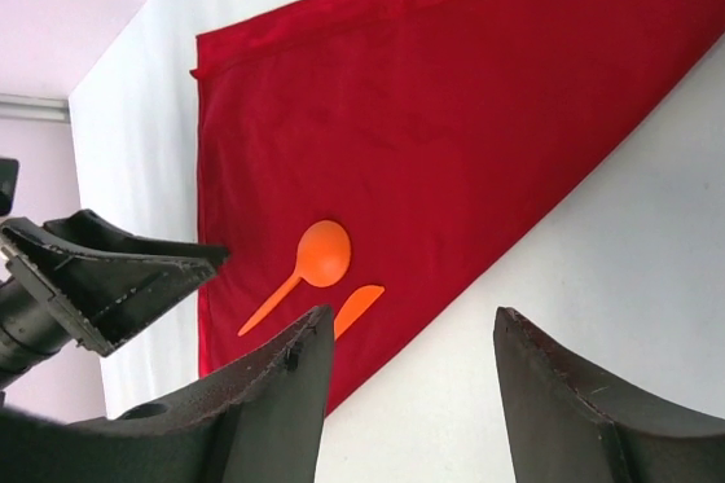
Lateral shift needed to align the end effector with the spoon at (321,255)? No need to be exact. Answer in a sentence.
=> With respect to the gripper tips, the lateral displacement of the spoon at (321,255) is 59 mm left.
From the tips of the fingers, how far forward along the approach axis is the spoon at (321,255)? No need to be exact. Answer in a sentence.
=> In the gripper's forward direction, the gap from the tips to the spoon at (321,255) measures 121 mm.
